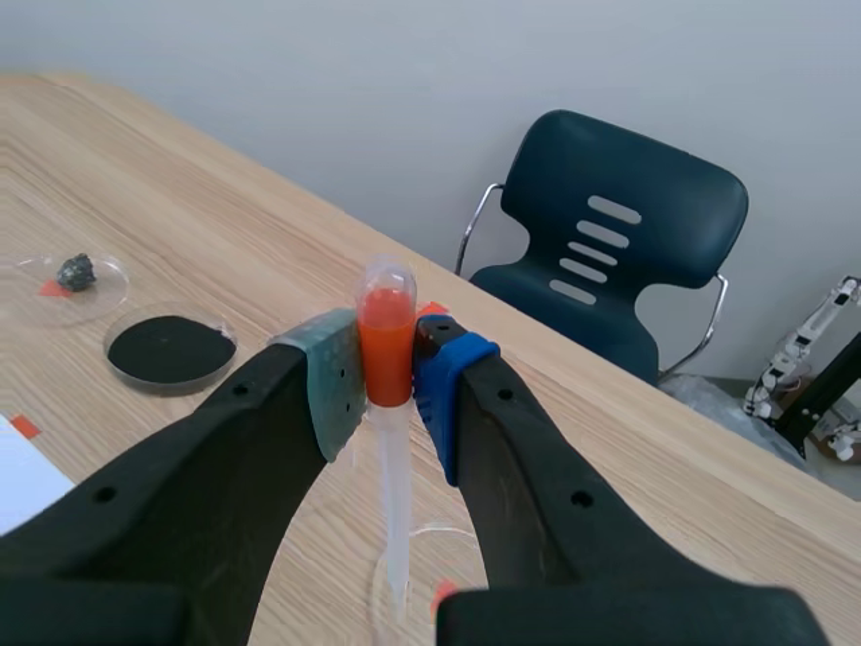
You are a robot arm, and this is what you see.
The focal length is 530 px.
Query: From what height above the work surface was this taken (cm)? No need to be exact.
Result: 30 cm
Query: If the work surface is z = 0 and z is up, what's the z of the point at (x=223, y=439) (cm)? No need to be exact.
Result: 24 cm
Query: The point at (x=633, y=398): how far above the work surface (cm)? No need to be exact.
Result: 0 cm
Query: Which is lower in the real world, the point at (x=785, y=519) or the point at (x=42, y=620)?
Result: The point at (x=785, y=519)
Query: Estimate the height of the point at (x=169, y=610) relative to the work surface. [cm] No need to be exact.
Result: 25 cm
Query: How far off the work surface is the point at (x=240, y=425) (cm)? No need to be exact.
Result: 24 cm
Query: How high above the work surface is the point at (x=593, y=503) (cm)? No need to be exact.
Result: 25 cm
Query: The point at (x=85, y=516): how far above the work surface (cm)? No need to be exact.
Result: 24 cm
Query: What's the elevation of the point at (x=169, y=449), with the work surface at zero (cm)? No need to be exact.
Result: 24 cm
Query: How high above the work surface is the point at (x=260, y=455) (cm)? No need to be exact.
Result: 23 cm
